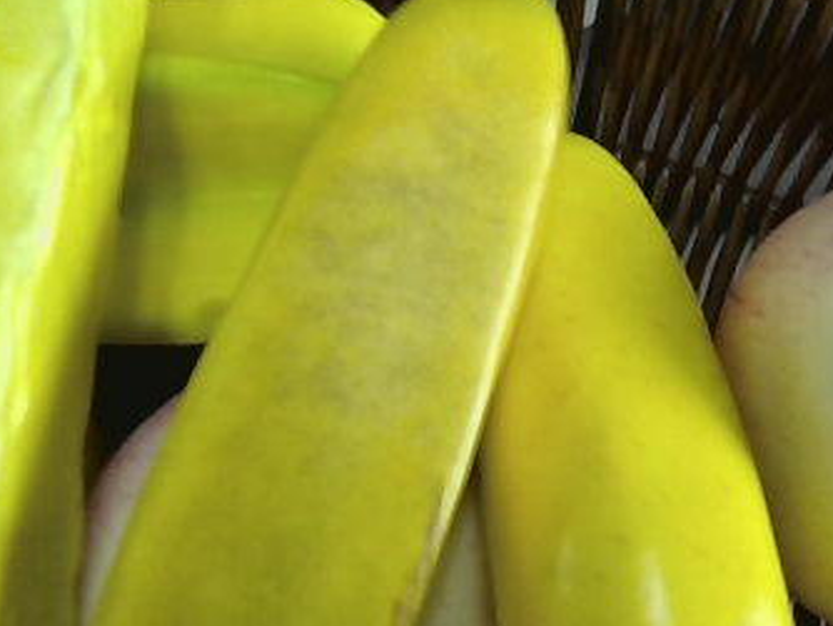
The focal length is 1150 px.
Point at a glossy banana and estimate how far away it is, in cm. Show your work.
Location: (305, 482)
Opposite edges: (175, 417), (449, 516)
Apparent size = √((449 − 175)² + (516 − 417)²) = 291 px
True size ≈ 3.6 cm
Depth = focal length × true size ÷ apparent size = 1150 × 3.6 ÷ 291 = 14.2 cm
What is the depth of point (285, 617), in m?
0.133
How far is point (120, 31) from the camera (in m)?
0.161
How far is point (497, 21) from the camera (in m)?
0.165
